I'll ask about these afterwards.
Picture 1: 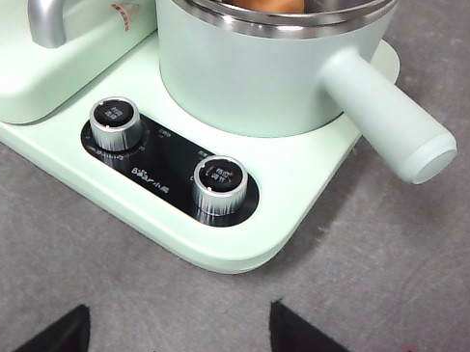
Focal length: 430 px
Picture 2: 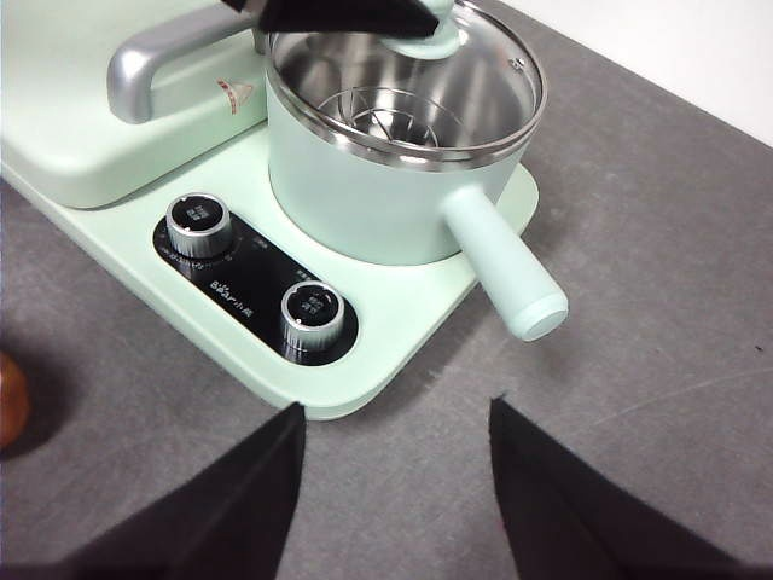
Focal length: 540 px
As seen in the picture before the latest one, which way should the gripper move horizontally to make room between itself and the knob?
right

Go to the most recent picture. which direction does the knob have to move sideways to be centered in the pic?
right

